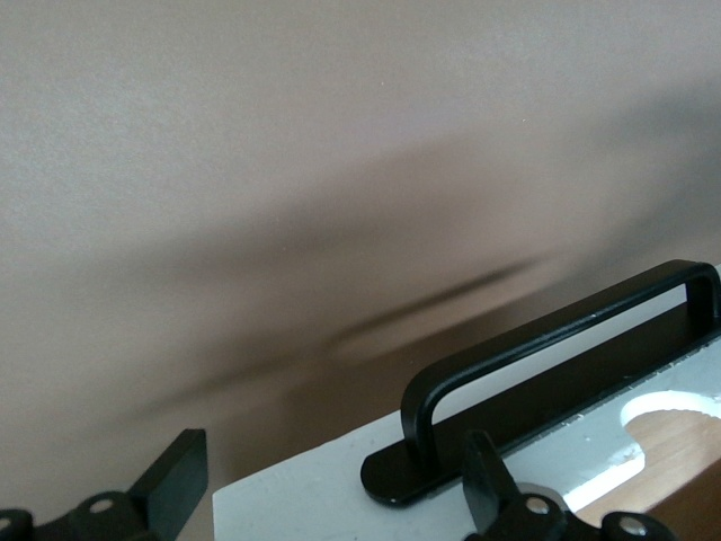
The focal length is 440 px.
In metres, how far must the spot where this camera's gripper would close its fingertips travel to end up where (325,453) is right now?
0.03

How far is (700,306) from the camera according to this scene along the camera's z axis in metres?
0.21

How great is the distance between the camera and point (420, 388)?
167 millimetres

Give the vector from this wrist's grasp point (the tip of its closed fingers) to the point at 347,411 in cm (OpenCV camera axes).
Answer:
(-0.2, 3.9, 16.0)

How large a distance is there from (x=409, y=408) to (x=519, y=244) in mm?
233

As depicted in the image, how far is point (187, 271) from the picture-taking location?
0.27m

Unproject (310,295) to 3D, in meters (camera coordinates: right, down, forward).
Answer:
(-0.036, 0.014, 0.297)

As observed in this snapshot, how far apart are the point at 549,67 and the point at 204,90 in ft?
0.85

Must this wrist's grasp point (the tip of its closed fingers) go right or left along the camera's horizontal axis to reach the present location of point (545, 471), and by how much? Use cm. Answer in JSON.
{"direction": "right", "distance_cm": 7.8}

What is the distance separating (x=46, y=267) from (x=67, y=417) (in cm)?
8.9

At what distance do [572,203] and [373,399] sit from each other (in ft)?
0.77

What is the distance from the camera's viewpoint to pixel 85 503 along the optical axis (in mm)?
104

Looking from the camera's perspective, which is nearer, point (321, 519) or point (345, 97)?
point (321, 519)

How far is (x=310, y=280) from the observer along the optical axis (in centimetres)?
29.6

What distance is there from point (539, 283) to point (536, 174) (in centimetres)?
9.2

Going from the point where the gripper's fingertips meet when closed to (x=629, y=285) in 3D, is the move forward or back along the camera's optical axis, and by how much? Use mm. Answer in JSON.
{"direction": "forward", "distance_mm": 31}

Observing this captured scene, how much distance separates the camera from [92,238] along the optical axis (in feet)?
0.80

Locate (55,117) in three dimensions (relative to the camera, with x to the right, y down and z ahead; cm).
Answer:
(-16.2, -8.3, 22.7)

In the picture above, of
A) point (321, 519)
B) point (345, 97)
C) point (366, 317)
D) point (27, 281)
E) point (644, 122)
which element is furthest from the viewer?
point (644, 122)

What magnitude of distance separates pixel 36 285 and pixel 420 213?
0.24m

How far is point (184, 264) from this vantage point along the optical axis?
0.865ft

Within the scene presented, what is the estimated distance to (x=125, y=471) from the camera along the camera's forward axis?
272mm

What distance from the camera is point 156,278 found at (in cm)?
25.9

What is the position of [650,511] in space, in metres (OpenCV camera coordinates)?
(0.289, 0.238, 0.436)

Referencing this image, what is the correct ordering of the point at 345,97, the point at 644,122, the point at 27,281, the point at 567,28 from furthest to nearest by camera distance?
the point at 644,122, the point at 567,28, the point at 345,97, the point at 27,281

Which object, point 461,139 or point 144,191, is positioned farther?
point 461,139

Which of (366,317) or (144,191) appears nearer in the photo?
(144,191)
